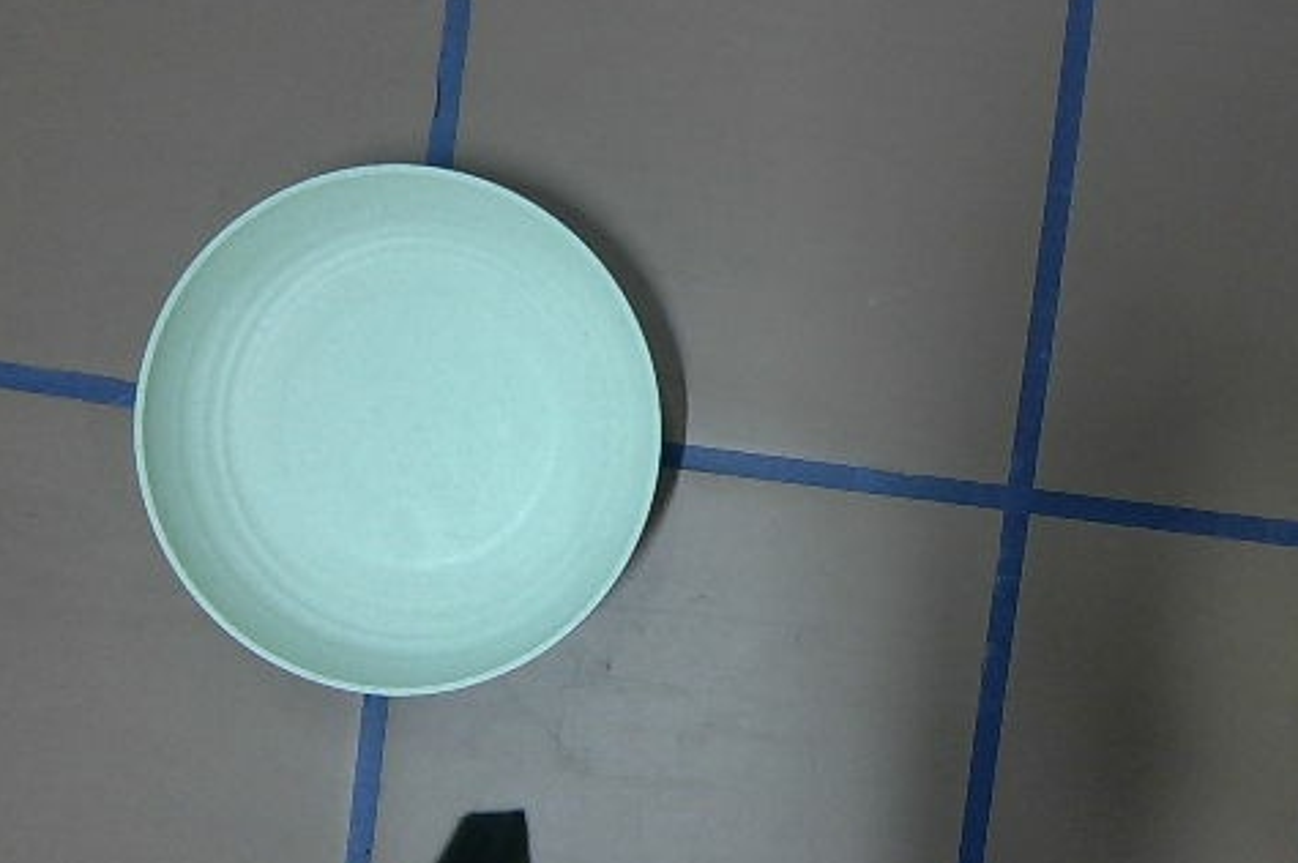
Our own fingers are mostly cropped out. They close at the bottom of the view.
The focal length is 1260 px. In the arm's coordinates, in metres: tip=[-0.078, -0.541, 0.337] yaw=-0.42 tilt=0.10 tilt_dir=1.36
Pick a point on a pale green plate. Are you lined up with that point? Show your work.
Pale green plate: at (400, 391)
Going straight down, the gripper lands at: (862, 521)
Gap right in the image ≈ -0.182 m
Gap up in the image ≈ 0.055 m
Image right, in the arm's axes = (cos(yaw), sin(yaw)) = (cos(-0.42), sin(-0.42)) = (0.913, -0.408)
Image up, in the arm's axes = (-sin(yaw), cos(yaw)) = (0.408, 0.913)
Move = gap right × image right + gap up × image up = -0.182 × (0.913, -0.408) + 0.055 × (0.408, 0.913) = (-0.144, 0.124) m
New position = tip + move = (-0.078, -0.541) + (-0.144, 0.124) = (-0.222, -0.417) m
Length of the move = √((-0.144)² + 0.124²) = 0.190 m
Lined up (within 0.02 m)? 0.190 ≥ 0.02, so no
